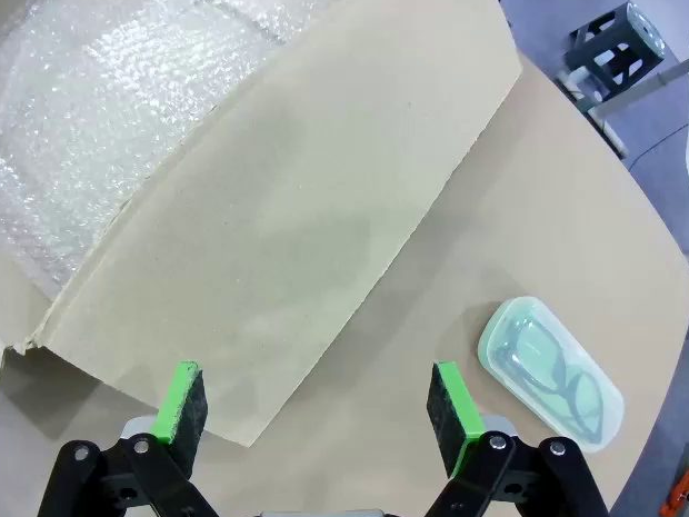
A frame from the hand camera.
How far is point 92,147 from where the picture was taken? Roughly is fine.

0.21 m

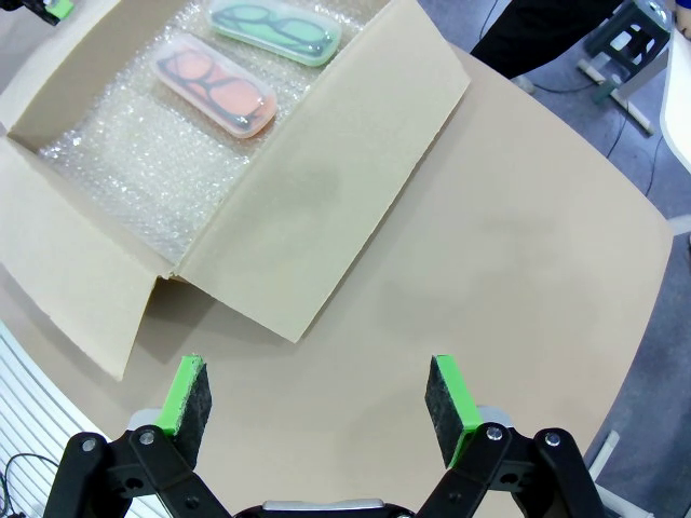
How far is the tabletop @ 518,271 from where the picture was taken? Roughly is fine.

0.38 m

